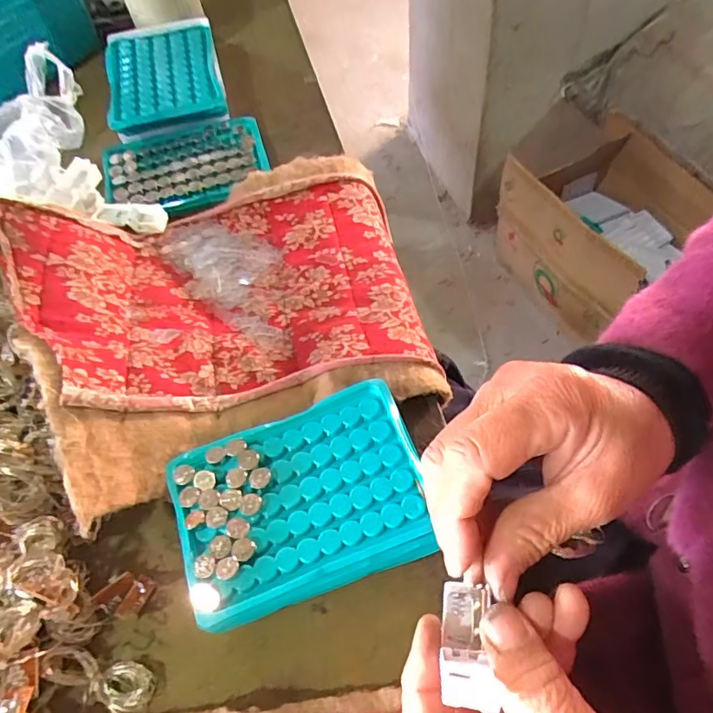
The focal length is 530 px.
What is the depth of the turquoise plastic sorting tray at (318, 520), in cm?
28.3
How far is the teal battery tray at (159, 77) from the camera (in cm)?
47.4
